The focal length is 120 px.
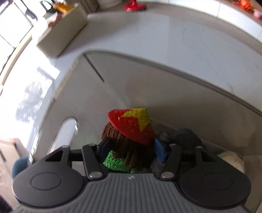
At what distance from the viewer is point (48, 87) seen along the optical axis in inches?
13.21

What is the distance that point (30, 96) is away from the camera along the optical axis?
1.162 ft

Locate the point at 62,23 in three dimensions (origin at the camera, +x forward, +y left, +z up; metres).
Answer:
(0.265, 0.221, 0.277)

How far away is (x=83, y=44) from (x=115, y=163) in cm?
38.5

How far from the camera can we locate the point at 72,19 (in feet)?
0.888

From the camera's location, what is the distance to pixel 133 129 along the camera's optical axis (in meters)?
0.122

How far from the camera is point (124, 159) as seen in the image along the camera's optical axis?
0.126 m

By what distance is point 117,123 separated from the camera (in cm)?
12.3

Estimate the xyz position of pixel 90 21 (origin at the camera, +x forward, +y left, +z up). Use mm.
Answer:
(362, 163, 355)

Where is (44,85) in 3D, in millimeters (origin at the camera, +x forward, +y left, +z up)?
(346, 312, 92)

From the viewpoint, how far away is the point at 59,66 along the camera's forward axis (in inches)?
13.78

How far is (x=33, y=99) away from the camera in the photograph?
343 mm

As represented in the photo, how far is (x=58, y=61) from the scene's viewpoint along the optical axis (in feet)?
1.184
